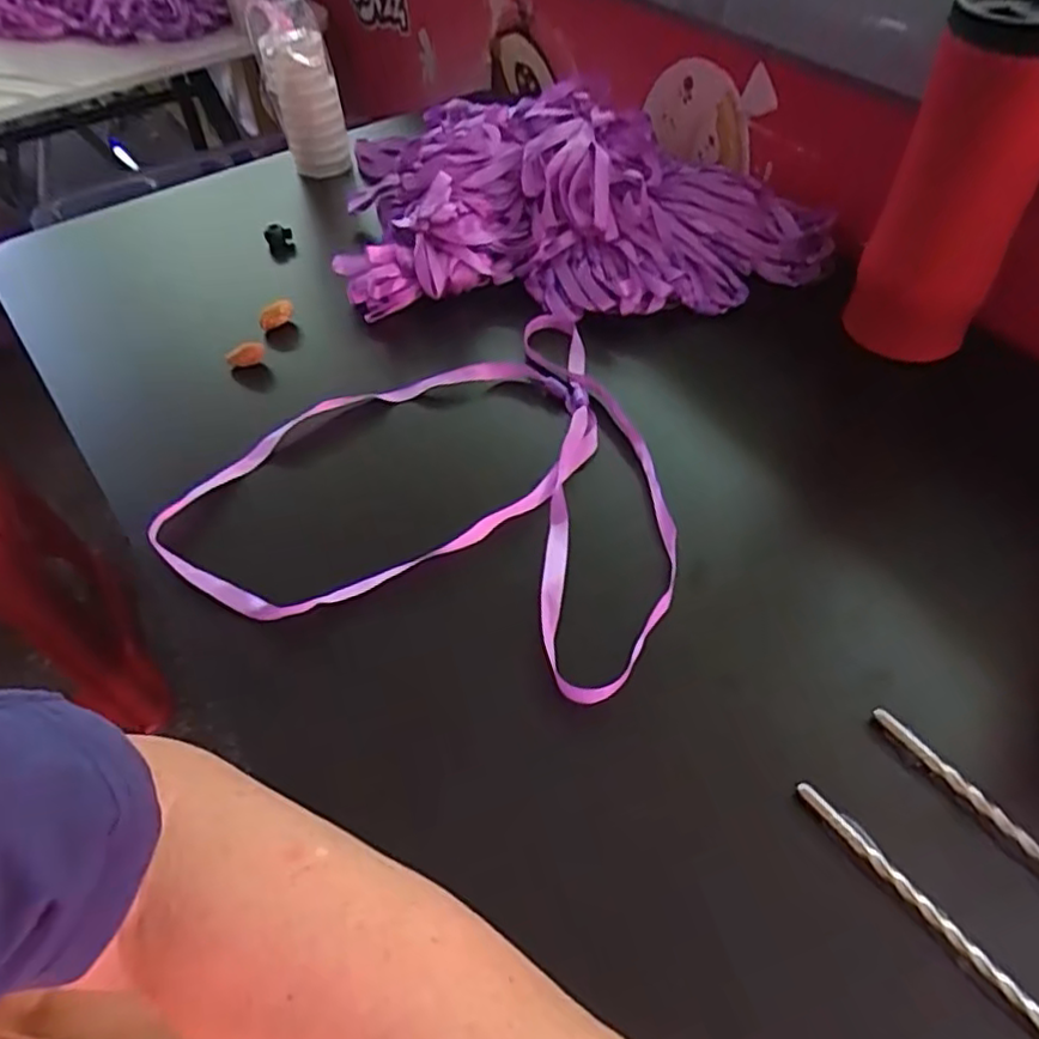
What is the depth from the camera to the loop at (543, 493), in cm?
41.8
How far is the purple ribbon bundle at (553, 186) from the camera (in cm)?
54.0
